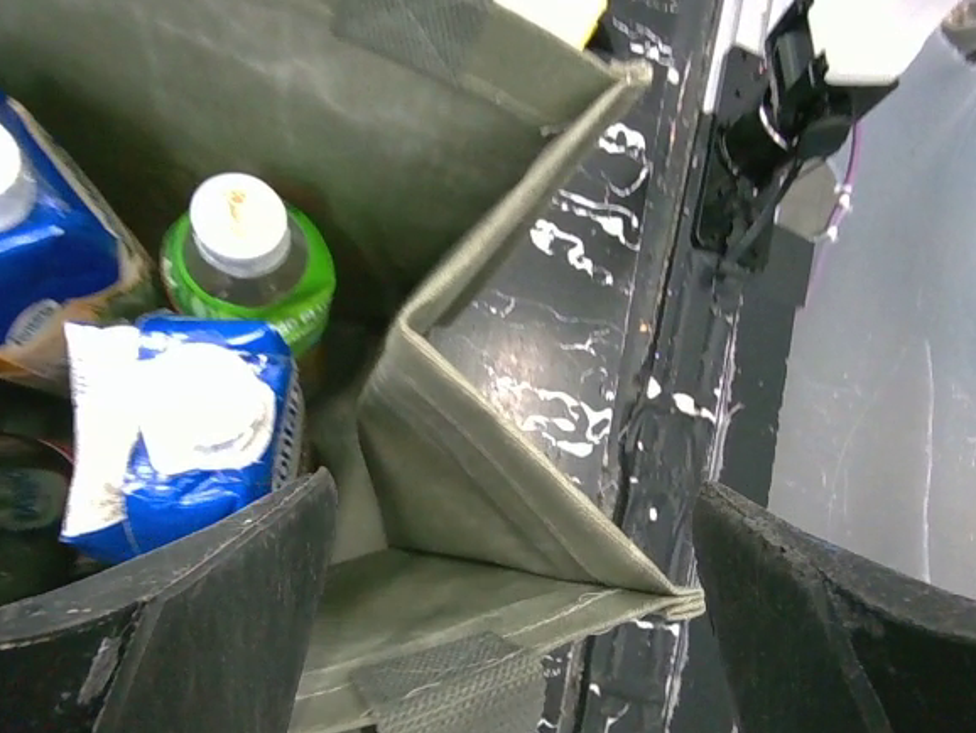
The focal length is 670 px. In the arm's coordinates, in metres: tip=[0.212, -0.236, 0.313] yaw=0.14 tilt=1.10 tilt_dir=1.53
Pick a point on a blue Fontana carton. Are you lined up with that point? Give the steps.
Blue Fontana carton: at (186, 404)
Going straight down, the gripper lands at: (370, 525)
Error right in the image ≈ -0.076 m
Error up in the image ≈ 0.026 m
Image right, in the arm's axes = (cos(yaw), sin(yaw)) = (cos(0.14), sin(0.14)) = (0.990, 0.140)
Image up, in the arm's axes = (-sin(yaw), cos(yaw)) = (-0.140, 0.990)
Move = error right * image right + error up * image up = -0.076 * (0.990, 0.140) + 0.026 * (-0.140, 0.990) = (-0.079, 0.015) m
Target = tip + move = (0.212, -0.236) + (-0.079, 0.015) = (0.133, -0.221) m
Length of the move = sqrt((-0.079)^2 + 0.015^2) = 0.080 m
Lined up (within 0.02 m)? 0.080 >= 0.02, so no
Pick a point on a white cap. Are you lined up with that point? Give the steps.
White cap: at (238, 218)
Going straight down, the gripper lands at: (370, 525)
Error right in the image ≈ -0.070 m
Error up in the image ≈ 0.094 m
Image right, in the arm's axes = (cos(yaw), sin(yaw)) = (cos(0.14), sin(0.14)) = (0.990, 0.140)
Image up, in the arm's axes = (-sin(yaw), cos(yaw)) = (-0.140, 0.990)
Move = error right * image right + error up * image up = -0.070 * (0.990, 0.140) + 0.094 * (-0.140, 0.990) = (-0.082, 0.083) m
Target = tip + move = (0.212, -0.236) + (-0.082, 0.083) = (0.130, -0.153) m
Length of the move = sqrt((-0.082)^2 + 0.083^2) = 0.117 m
Lined up (within 0.02 m)? 0.117 >= 0.02, so no
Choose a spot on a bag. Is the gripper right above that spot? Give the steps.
Bag: at (419, 125)
Going straight down, the gripper lands at: (370, 525)
Error right in the image ≈ -0.015 m, ignoring height (the point only appears right of the landing spot because of the viewpoint)
Error up in the image ≈ 0.123 m
Image right, in the arm's axes = (cos(yaw), sin(yaw)) = (cos(0.14), sin(0.14)) = (0.990, 0.140)
Image up, in the arm's axes = (-sin(yaw), cos(yaw)) = (-0.140, 0.990)
Move = error right * image right + error up * image up = -0.015 * (0.990, 0.140) + 0.123 * (-0.140, 0.990) = (-0.032, 0.120) m
Target = tip + move = (0.212, -0.236) + (-0.032, 0.120) = (0.180, -0.116) m
Length of the move = sqrt((-0.032)^2 + 0.120^2) = 0.124 m
Lined up (within 0.02 m)? 0.124 >= 0.02, so no
